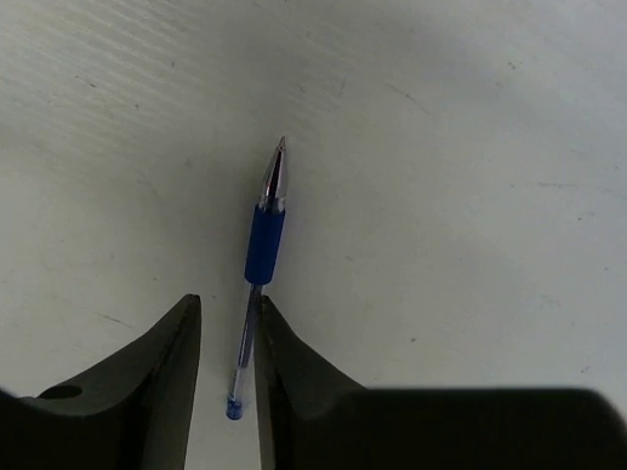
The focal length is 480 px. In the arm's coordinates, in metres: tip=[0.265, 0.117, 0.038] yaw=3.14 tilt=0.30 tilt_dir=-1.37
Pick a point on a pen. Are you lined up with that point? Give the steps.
Pen: at (266, 240)
Spot straight below the gripper: (235, 252)
Error right in the image ≈ 0.012 m
Error up in the image ≈ 0.010 m
Image right, in the arm's axes = (cos(yaw), sin(yaw)) = (cos(3.14), sin(3.14)) = (-1.000, 0.002)
Image up, in the arm's axes = (-sin(yaw), cos(yaw)) = (-0.002, -1.000)
Move = error right × image right + error up × image up = 0.012 × (-1.000, 0.002) + 0.010 × (-0.002, -1.000) = (-0.012, -0.010) m
Target = tip + move = (0.265, 0.117) + (-0.012, -0.010) = (0.253, 0.107) m
Length of the move = √((-0.012)² + (-0.010)²) = 0.016 m
Lined up (within 0.02 m)? 0.016 < 0.02, so yes
